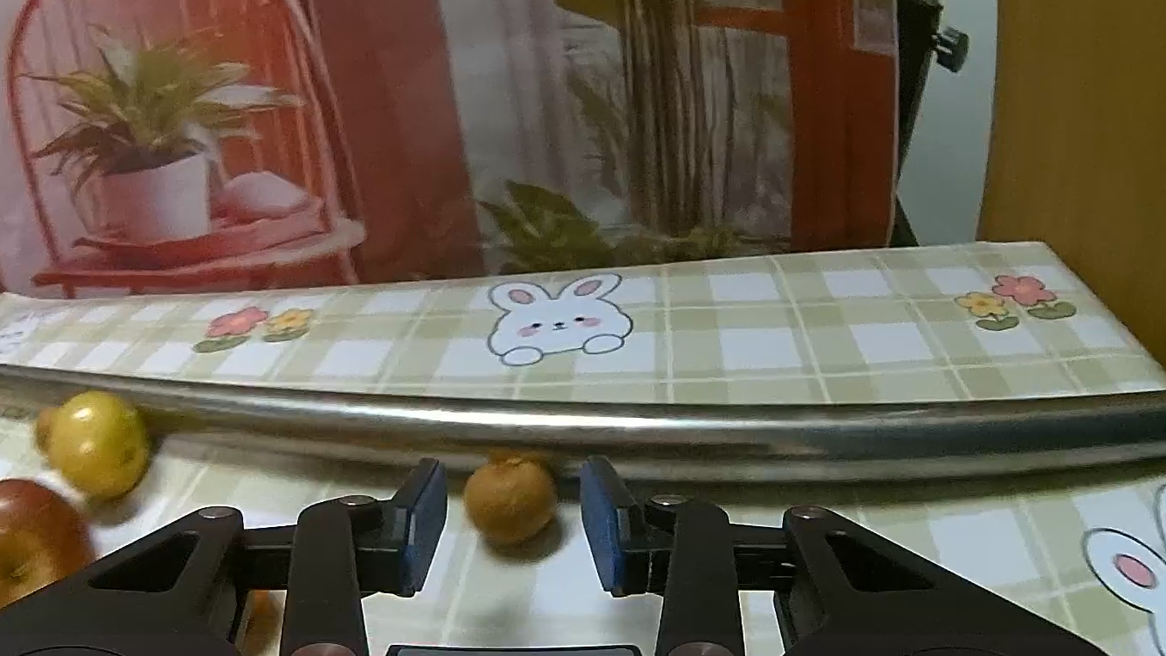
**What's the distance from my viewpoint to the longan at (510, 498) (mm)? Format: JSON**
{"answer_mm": 201}

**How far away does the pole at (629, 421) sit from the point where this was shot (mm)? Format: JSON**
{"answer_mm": 214}

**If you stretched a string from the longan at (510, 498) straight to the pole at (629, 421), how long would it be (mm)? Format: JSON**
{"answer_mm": 48}

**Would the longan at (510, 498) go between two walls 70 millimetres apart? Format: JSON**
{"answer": true}

